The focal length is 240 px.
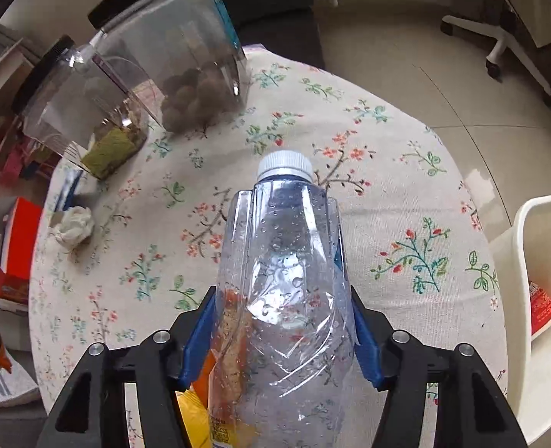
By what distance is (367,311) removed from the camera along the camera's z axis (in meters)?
0.089

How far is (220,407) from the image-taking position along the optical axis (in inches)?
2.84

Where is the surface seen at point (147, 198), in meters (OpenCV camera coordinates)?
(-0.114, -0.023, 0.190)

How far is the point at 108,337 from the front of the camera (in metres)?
0.157

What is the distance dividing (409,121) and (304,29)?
352 millimetres

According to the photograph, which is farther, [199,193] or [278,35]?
[278,35]

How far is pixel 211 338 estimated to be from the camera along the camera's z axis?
0.299 feet

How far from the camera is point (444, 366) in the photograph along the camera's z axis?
57 millimetres

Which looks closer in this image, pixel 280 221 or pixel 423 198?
pixel 280 221

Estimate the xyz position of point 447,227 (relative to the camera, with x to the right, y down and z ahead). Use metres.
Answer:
(0.108, 0.001, 0.121)

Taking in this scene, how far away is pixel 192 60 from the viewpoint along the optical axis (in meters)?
0.143

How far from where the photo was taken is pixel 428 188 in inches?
5.22

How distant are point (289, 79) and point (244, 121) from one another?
6.8cm

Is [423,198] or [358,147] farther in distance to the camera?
[358,147]

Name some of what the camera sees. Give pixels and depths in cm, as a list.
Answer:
- bottle (283, 288): 8.5 cm

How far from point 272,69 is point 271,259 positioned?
21.2cm

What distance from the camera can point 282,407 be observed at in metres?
0.065

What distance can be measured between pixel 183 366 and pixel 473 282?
158 millimetres
